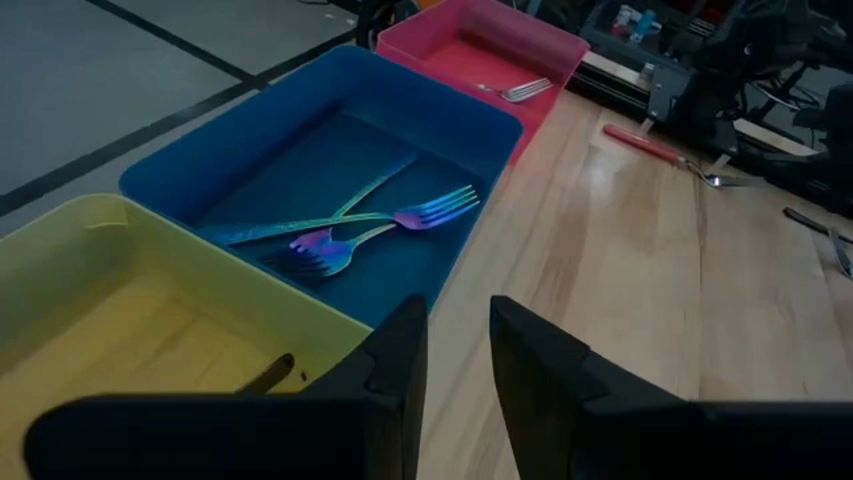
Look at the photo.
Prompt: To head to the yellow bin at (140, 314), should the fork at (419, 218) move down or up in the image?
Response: Down

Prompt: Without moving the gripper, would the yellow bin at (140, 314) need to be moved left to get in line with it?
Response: No

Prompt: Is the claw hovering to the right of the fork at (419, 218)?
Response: Yes

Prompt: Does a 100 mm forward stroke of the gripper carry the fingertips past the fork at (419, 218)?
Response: No

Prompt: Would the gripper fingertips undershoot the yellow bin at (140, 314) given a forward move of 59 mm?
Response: Yes

